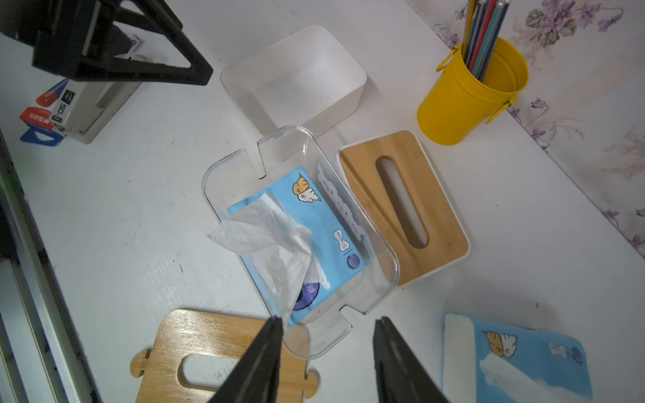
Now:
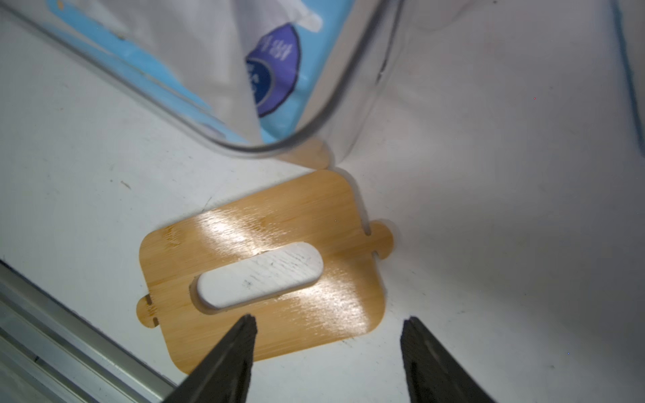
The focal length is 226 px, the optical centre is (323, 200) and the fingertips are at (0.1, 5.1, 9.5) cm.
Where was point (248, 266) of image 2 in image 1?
[226, 362]
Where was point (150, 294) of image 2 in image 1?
[151, 351]
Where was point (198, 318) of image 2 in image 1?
[174, 384]
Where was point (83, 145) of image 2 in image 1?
[170, 231]
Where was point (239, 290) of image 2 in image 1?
[210, 377]
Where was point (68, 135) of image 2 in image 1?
[165, 221]
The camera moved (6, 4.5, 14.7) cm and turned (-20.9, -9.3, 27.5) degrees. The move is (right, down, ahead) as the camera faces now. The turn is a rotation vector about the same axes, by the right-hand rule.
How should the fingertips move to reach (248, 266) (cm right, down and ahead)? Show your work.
Same point in image 1: (226, 362)
Lens distortion: small, but non-square pixels can throw off triangulation
Depth by eye ≈ 17.2 cm
Right of the camera ≈ -5.7 cm
Down from the camera ≈ 4.7 cm
From the fingertips = (right, down, depth) - fingertips = (-5.7, 4.7, 17.2) - (0.1, 5.1, 9.5) = (-5.8, -0.4, 7.7) cm
Between the fingers? no
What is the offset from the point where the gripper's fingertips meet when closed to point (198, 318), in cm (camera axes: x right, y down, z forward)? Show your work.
Same point in image 1: (174, 384)
Lens distortion: small, but non-square pixels can throw off triangulation
Depth by eye ≈ 17.4 cm
Right of the camera ≈ -9.6 cm
Down from the camera ≈ 8.5 cm
From the fingertips = (right, down, depth) - fingertips = (-9.6, 8.5, 17.4) - (0.1, 5.1, 9.5) = (-9.7, 3.4, 7.9) cm
Between the fingers? no
